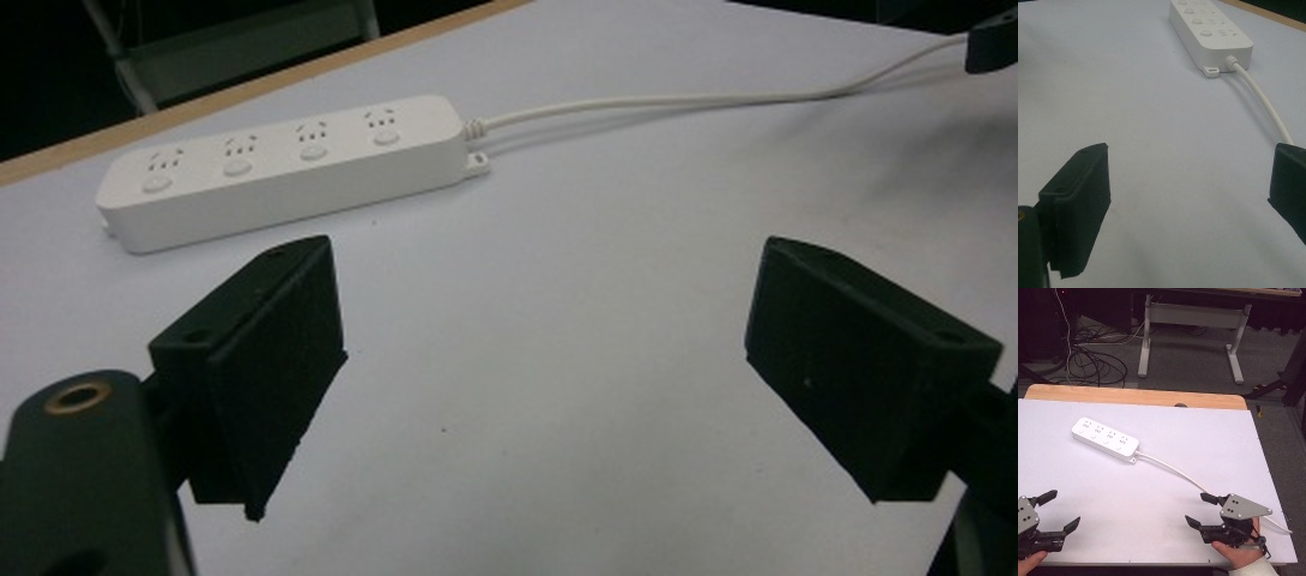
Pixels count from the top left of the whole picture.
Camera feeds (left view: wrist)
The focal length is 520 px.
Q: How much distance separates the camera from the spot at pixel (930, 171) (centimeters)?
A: about 30.3 cm
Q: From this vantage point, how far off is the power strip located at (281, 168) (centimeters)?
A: about 28.9 cm
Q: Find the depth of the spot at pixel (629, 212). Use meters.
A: about 0.293 m
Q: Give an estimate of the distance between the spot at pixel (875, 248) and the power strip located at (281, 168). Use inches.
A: about 12.4 in
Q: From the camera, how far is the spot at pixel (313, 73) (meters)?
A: about 0.540 m
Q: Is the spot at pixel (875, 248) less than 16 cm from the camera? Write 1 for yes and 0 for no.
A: 0
